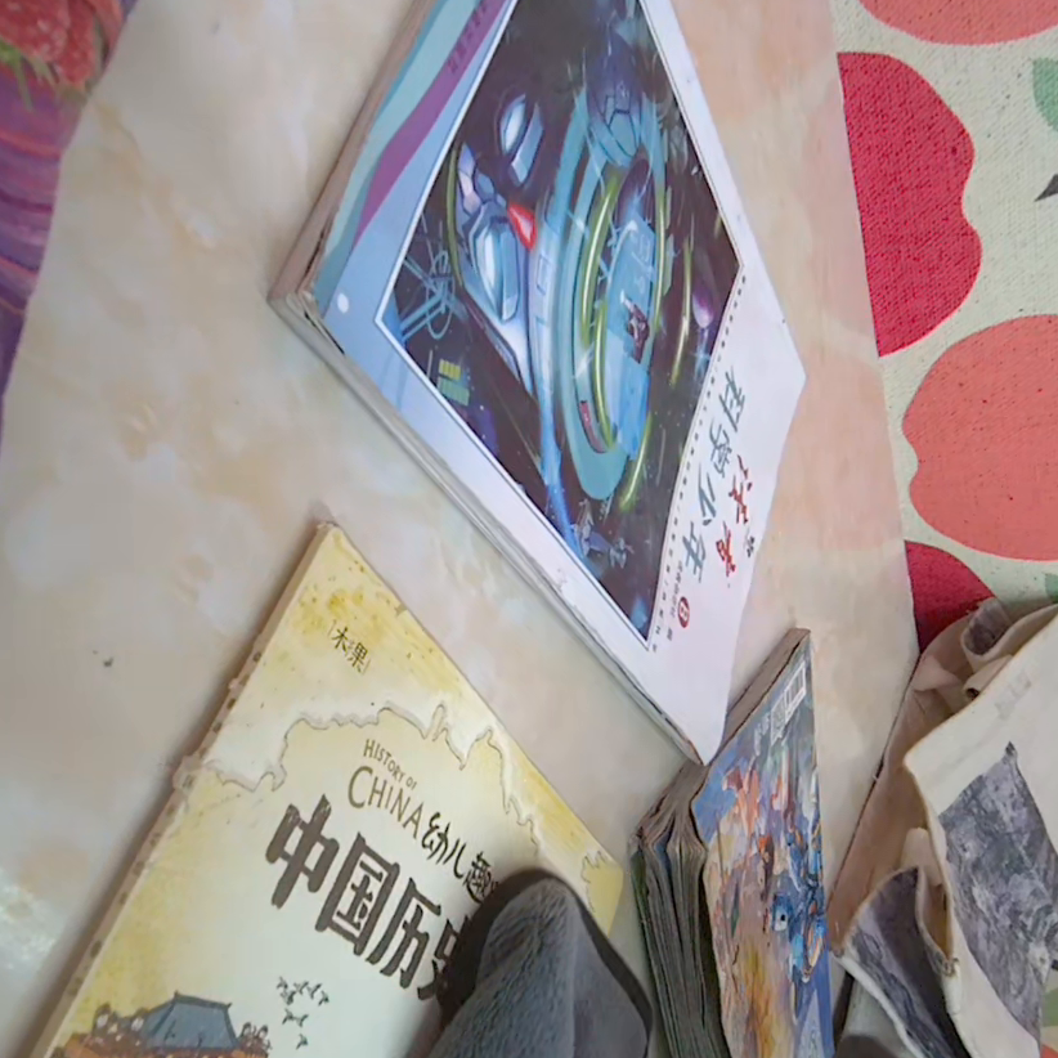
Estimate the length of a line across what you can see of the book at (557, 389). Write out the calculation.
Actual size ~ 24.8 cm
Opposite edges: (419, 0), (685, 748)
Size in the image = sqrt((685 - 419)**2 + (748 - 0)**2) = 794 px
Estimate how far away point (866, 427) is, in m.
0.52
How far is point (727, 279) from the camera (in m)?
0.34
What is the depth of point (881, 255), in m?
0.53
